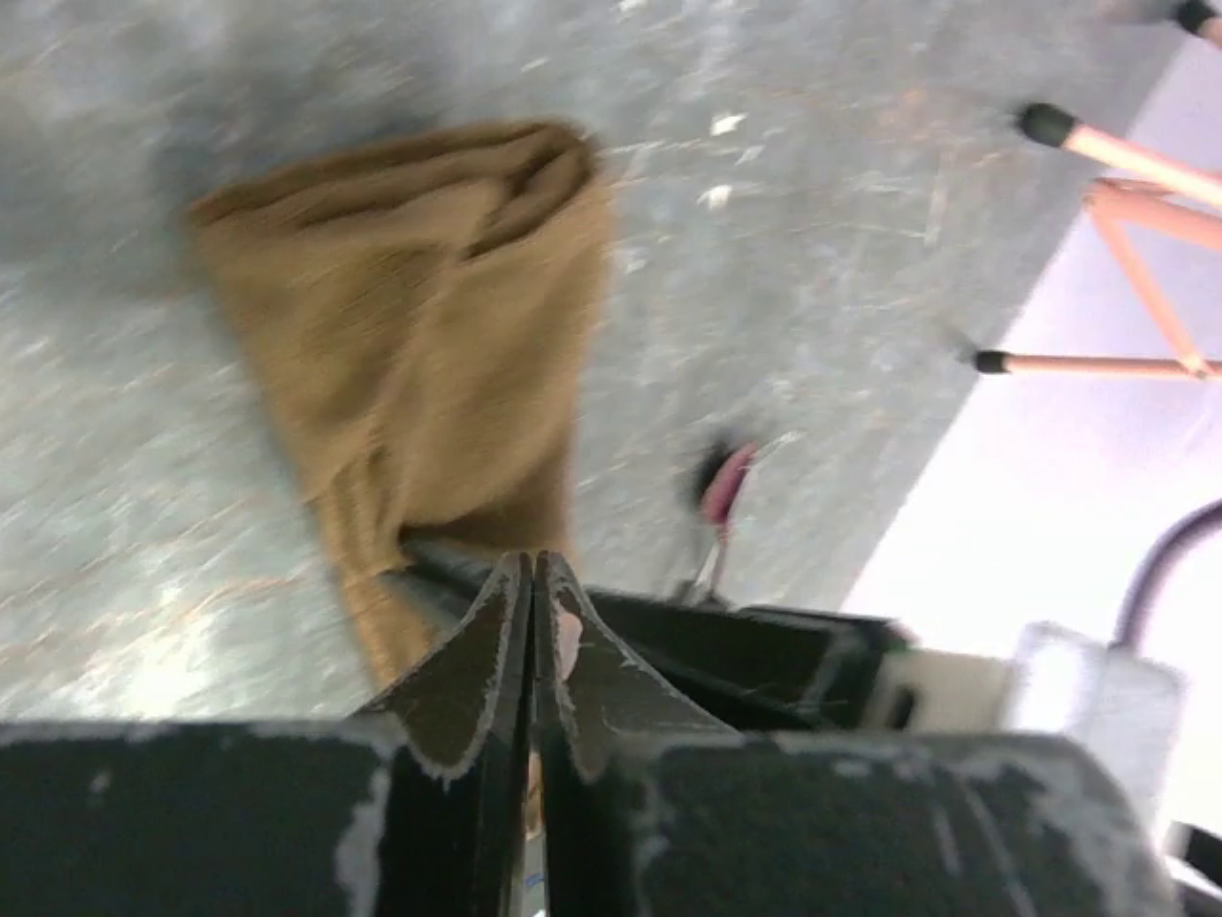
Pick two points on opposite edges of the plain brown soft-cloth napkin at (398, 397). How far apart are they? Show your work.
Real span ≈ 7.7 cm
Endpoints: (285, 445), (595, 315)
Span in pixels = √((595 - 285)² + (445 - 315)²) = 336 px
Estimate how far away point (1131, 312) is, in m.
0.705
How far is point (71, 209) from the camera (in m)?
0.135
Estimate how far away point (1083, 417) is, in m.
0.726
